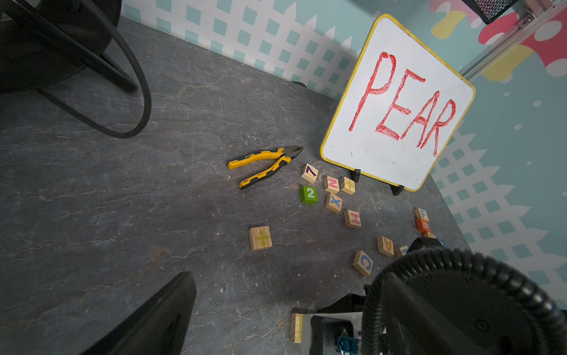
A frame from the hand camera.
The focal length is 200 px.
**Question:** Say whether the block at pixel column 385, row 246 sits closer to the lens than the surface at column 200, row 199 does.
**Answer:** nope

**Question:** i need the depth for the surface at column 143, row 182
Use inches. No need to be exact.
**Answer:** Roughly 11 in from the viewpoint.

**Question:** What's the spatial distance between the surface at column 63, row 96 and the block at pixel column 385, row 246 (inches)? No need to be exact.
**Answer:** approx 23 in

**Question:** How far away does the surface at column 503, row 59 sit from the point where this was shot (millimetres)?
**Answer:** It's 619 mm away.

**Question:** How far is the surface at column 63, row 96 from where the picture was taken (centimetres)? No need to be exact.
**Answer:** 28 cm.

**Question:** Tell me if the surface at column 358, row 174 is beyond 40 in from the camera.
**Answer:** nope

